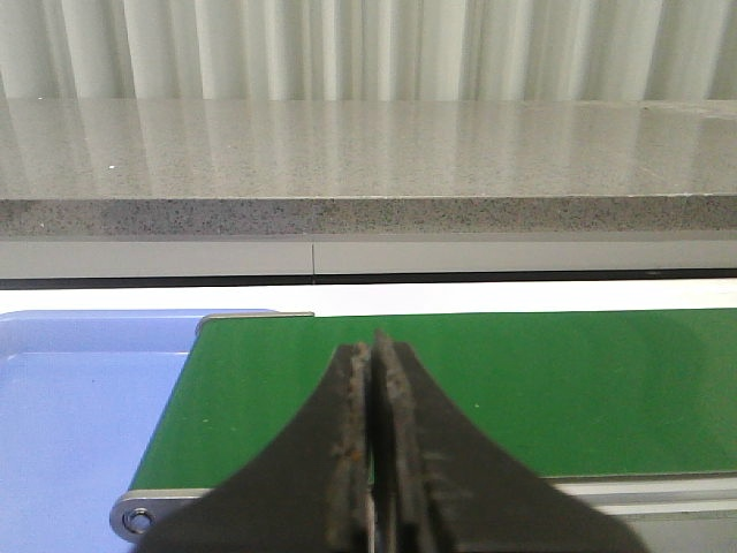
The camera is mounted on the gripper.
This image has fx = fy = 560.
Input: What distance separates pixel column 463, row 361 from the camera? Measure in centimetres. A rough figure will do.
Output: 34 cm
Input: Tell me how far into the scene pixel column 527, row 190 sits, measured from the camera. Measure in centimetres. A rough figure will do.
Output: 57 cm
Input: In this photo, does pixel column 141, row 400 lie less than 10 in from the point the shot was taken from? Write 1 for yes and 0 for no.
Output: 0
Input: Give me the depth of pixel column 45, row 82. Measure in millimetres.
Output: 1108 mm
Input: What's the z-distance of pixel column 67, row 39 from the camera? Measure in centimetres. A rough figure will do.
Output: 105 cm
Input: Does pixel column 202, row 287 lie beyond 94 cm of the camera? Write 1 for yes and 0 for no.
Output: 0
